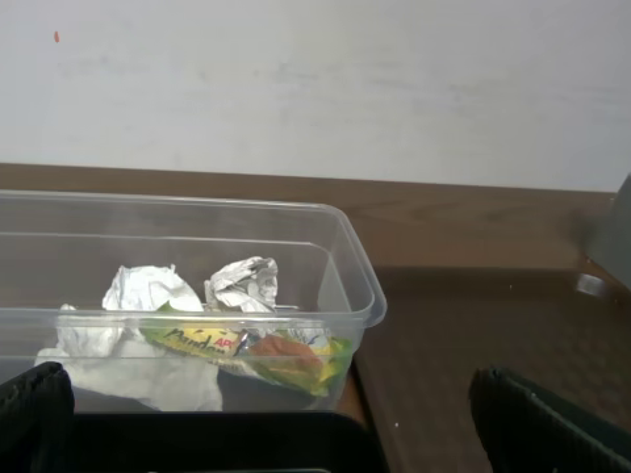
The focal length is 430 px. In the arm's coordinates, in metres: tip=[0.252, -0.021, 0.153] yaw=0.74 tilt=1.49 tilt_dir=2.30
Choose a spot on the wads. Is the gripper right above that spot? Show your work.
Wads: at (151, 289)
Spot straight below the gripper: below the image
Gap right in the image: about -0.074 m
Gap up in the image: about 0.186 m
Image right, in the arm's axes = (cos(yaw), sin(yaw)) = (cos(0.74), sin(0.74)) = (0.738, 0.674)
Image up, in the arm's axes = (-sin(yaw), cos(yaw)) = (-0.674, 0.738)
Move = gap right * image right + gap up * image up = -0.074 * (0.738, 0.674) + 0.186 * (-0.674, 0.738) = (-0.180, 0.087) m
Target = tip + move = (0.252, -0.021) + (-0.180, 0.087) = (0.072, 0.066) m
Length of the move = sqrt((-0.180)^2 + 0.087^2) = 0.200 m
Lined up (within 0.02 m)? 0.200 >= 0.02, so no
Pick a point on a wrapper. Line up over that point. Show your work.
Wrapper: at (249, 344)
Spot straight below the gripper: below the image
Gap right in the image: about -0.002 m
Gap up in the image: about 0.107 m
Image right, in the arm's axes = (cos(yaw), sin(yaw)) = (cos(0.74), sin(0.74)) = (0.738, 0.674)
Image up, in the arm's axes = (-sin(yaw), cos(yaw)) = (-0.674, 0.738)
Move = gap right * image right + gap up * image up = -0.002 * (0.738, 0.674) + 0.107 * (-0.674, 0.738) = (-0.074, 0.078) m
Target = tip + move = (0.252, -0.021) + (-0.074, 0.078) = (0.178, 0.057) m
Length of the move = sqrt((-0.074)^2 + 0.078^2) = 0.108 m
Lined up to begin with (within 0.02 m)? 0.108 >= 0.02, so no
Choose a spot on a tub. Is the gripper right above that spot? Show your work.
Tub: at (7, 237)
Spot straight below the gripper: below the image
Gap right in the image: about -0.187 m
Gap up in the image: about 0.209 m
Image right, in the arm's axes = (cos(yaw), sin(yaw)) = (cos(0.74), sin(0.74)) = (0.738, 0.674)
Image up, in the arm's axes = (-sin(yaw), cos(yaw)) = (-0.674, 0.738)
Move = gap right * image right + gap up * image up = -0.187 * (0.738, 0.674) + 0.209 * (-0.674, 0.738) = (-0.279, 0.028) m
Target = tip + move = (0.252, -0.021) + (-0.279, 0.028) = (-0.027, 0.007) m
Length of the move = sqrt((-0.279)^2 + 0.028^2) = 0.280 m
Lined up (within 0.02 m)? 0.280 >= 0.02, so no
